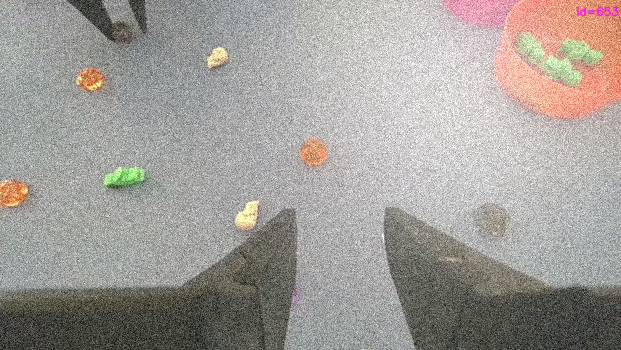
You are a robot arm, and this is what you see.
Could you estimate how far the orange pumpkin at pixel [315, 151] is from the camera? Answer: around 26.5 cm
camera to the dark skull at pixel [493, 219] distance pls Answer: around 22.8 cm
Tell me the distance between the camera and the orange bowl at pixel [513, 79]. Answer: around 26.6 cm
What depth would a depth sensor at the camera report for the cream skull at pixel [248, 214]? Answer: around 24.0 cm
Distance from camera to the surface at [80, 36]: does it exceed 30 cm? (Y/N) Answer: Y
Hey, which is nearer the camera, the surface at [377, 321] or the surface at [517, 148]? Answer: the surface at [377, 321]
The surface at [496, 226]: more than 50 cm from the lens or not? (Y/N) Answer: N
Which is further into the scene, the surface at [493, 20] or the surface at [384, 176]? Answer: the surface at [493, 20]
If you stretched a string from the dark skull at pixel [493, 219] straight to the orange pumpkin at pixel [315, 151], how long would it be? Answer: around 14.4 cm
